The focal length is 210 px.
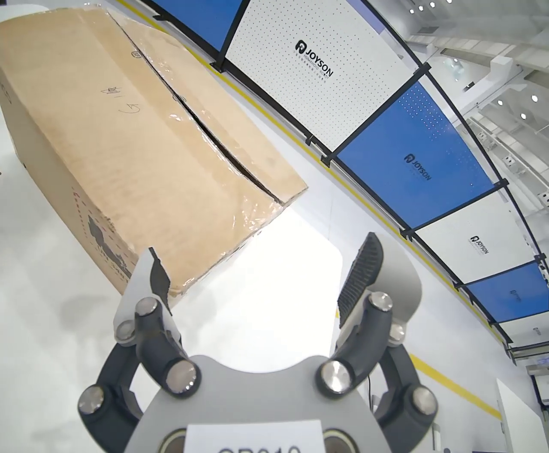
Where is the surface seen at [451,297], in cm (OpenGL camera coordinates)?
(248.3, -88.9, -263.2)

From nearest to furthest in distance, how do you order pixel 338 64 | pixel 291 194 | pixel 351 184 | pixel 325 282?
1. pixel 291 194
2. pixel 325 282
3. pixel 338 64
4. pixel 351 184

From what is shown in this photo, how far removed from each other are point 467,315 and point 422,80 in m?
3.04

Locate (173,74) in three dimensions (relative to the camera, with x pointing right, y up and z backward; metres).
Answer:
(-0.118, 0.199, -0.254)

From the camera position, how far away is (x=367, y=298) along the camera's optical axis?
0.256 feet

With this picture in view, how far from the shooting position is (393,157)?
2.16 meters

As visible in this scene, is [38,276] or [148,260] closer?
[148,260]

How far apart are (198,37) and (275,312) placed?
2631mm

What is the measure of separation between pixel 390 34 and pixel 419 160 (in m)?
1.20

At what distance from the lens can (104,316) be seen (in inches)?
9.40

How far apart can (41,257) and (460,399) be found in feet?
9.33

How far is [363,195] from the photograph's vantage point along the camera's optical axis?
250.4 centimetres

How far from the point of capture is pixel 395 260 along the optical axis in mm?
83

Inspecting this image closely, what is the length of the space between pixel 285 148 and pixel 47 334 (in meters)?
2.04

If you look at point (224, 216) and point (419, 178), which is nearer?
point (224, 216)

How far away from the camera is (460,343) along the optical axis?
7.047 feet

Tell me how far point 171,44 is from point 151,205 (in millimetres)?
276

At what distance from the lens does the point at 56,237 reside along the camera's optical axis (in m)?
0.24

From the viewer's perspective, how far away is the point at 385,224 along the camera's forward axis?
8.100 ft

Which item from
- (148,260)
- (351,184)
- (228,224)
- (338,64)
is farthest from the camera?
(351,184)

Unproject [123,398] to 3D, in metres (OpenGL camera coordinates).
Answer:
(-0.047, -0.056, -0.067)

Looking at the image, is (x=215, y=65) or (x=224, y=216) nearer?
(x=224, y=216)

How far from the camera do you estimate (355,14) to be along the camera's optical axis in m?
1.49
